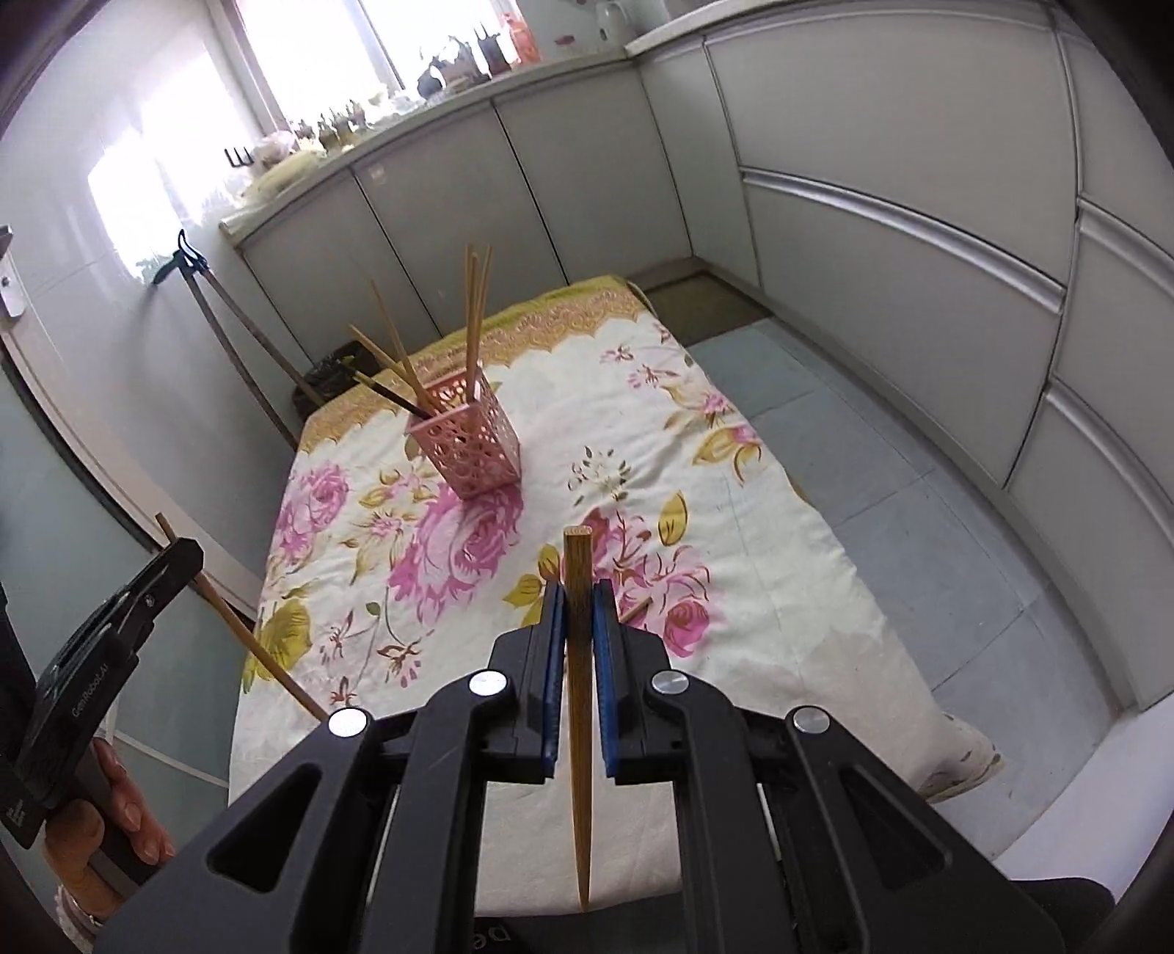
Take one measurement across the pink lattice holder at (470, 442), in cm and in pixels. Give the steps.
Real size ≈ 12.4 cm
Opposite edges: (433, 382), (492, 489)
Size in the image = √((492 - 433)² + (489 - 382)²) = 122 px
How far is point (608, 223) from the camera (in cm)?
113.8
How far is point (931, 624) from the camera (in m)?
0.459
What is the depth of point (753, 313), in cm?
108.4
